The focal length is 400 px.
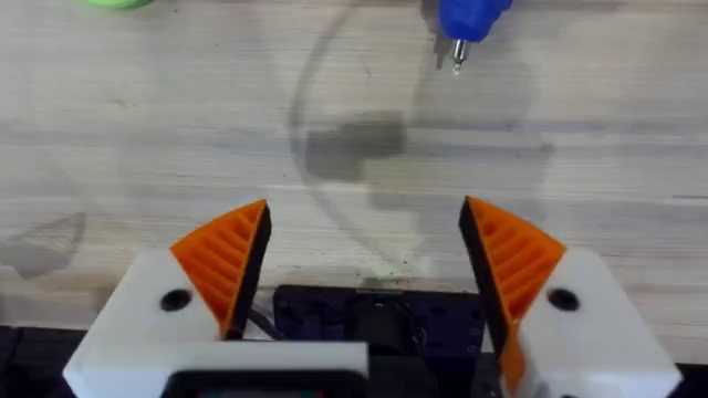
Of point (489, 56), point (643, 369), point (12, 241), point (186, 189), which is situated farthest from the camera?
point (12, 241)

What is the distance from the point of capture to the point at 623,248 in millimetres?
353

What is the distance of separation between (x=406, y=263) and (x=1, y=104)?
368 mm

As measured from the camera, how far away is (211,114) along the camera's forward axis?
1.076 ft

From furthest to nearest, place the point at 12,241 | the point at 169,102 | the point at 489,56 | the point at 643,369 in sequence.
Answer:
1. the point at 12,241
2. the point at 169,102
3. the point at 489,56
4. the point at 643,369

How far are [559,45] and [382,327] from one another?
0.261 m

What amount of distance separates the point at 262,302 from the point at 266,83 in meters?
0.209

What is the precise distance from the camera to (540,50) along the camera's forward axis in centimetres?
29.8

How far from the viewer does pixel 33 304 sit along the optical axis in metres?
0.412

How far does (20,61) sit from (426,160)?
1.093ft

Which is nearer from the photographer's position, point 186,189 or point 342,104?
point 342,104

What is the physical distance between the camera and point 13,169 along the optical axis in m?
0.356

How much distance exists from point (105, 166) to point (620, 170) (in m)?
0.432

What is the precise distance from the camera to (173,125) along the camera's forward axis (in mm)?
333

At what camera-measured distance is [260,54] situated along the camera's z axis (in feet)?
1.014

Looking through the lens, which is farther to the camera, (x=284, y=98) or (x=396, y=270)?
(x=396, y=270)

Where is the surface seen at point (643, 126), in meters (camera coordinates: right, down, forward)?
(0.221, -0.052, 0.314)

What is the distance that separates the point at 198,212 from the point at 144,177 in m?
0.054

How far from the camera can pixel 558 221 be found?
0.347 meters

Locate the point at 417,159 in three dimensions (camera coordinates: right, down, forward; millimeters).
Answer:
(48, -28, 333)

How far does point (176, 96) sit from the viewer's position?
32.4cm

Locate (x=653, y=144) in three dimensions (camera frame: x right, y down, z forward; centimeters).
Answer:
(23.2, -3.9, 31.9)

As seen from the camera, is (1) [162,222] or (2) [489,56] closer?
(2) [489,56]
